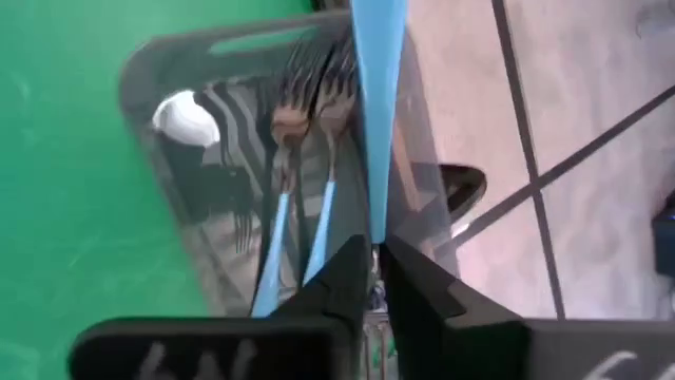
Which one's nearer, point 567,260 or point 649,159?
Point 567,260
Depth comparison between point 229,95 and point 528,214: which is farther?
Point 528,214
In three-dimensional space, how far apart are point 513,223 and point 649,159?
Around 1.49 metres
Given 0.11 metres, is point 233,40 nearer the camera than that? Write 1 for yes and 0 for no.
0
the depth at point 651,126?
Around 2.33 metres
